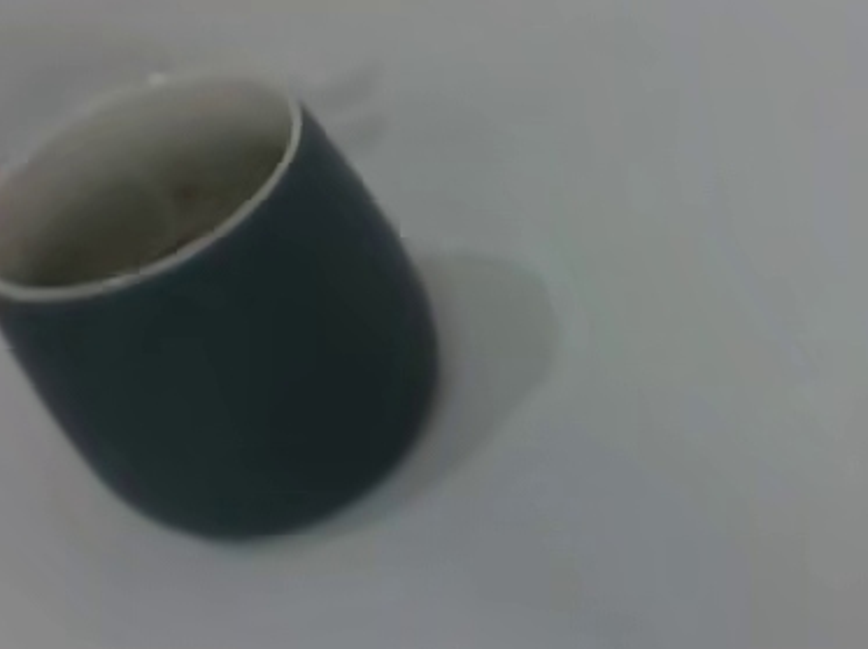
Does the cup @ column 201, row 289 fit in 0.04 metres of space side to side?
No

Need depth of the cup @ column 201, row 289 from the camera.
0.290 metres

